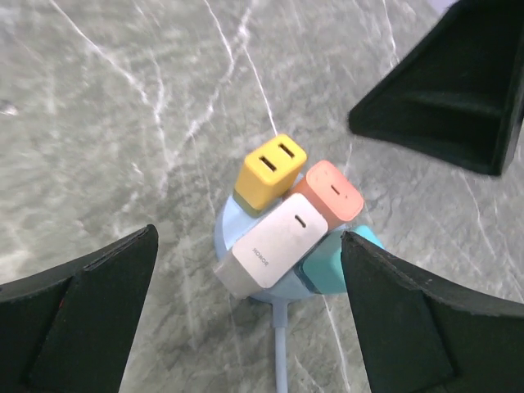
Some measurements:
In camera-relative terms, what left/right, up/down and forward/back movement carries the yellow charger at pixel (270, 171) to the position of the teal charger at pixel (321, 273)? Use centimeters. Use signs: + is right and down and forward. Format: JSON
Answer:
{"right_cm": 3.2, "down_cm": 6.3, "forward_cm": 0.5}
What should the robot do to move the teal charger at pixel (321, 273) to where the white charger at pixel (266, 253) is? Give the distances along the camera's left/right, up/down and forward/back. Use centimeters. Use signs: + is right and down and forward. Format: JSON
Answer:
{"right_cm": -3.5, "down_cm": -1.9, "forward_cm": -3.5}
